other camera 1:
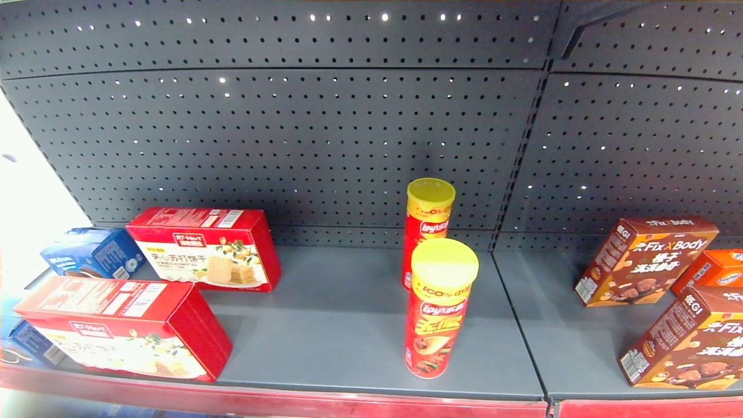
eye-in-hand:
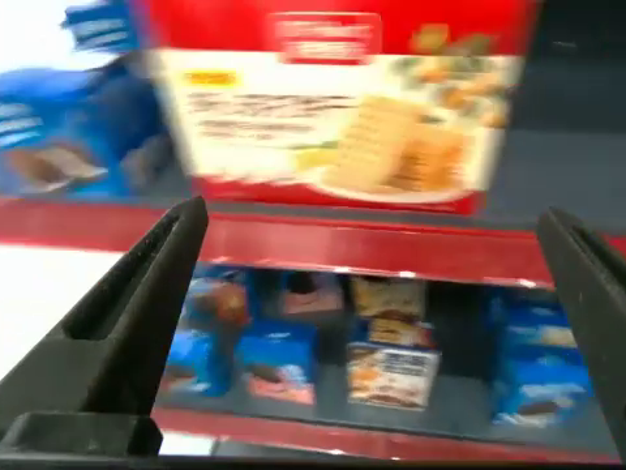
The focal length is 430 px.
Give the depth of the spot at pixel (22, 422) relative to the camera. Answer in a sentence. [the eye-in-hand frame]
Relative to the camera, the spot at pixel (22, 422) sits at a depth of 6.6 cm.
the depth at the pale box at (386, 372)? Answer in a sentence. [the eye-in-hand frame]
The range from the camera to the pale box at (386, 372) is 55.6 cm.
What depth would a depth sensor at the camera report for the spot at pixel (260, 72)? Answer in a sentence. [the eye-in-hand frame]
The spot at pixel (260, 72) sits 25.4 cm from the camera.
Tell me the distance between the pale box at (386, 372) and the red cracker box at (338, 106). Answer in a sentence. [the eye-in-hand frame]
The vector from the pale box at (386, 372) to the red cracker box at (338, 106) has a length of 40.1 cm.
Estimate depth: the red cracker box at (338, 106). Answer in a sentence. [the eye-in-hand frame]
Along the camera's viewing axis, the red cracker box at (338, 106) is 26.1 cm out.
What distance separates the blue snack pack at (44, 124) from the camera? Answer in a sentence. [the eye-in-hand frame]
Seen from the camera, the blue snack pack at (44, 124) lies at a depth of 30.3 cm.
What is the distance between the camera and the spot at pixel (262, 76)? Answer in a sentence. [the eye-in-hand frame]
The camera sees the spot at pixel (262, 76) at a depth of 25.6 cm.
